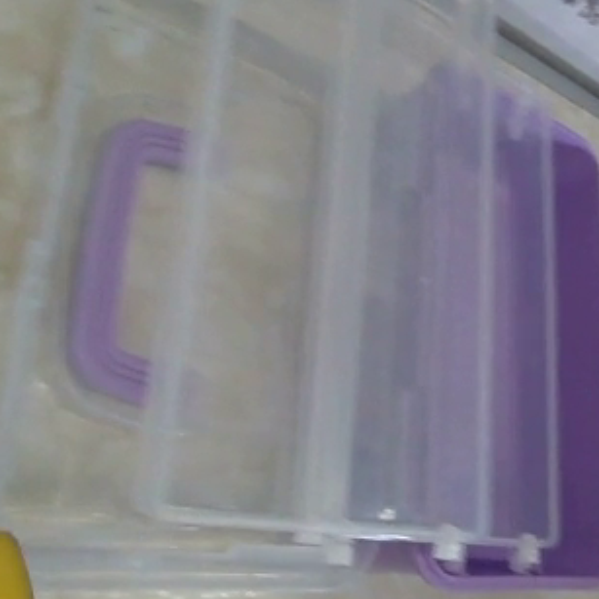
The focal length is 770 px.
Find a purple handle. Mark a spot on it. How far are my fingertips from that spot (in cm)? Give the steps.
Where the fingertips would meet: at (413, 579), depth ~ 9.4 cm
Purple handle: at (139, 145), depth ~ 34.9 cm
Forward = object depth - fingertip depth = 34.9 - 9.4 = 25.5 cm
Right of the fingertips ~ -12.2 cm
Down from the fingertips ~ -10.4 cm
Distance = sqrt(forward**2 + right**2 + down**2) = sqrt(25.5**2 + (-12.2)**2 + (-10.4)**2) = 30.1 cm
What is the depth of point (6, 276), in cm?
30.0
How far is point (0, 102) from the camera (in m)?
0.312
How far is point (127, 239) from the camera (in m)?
0.337
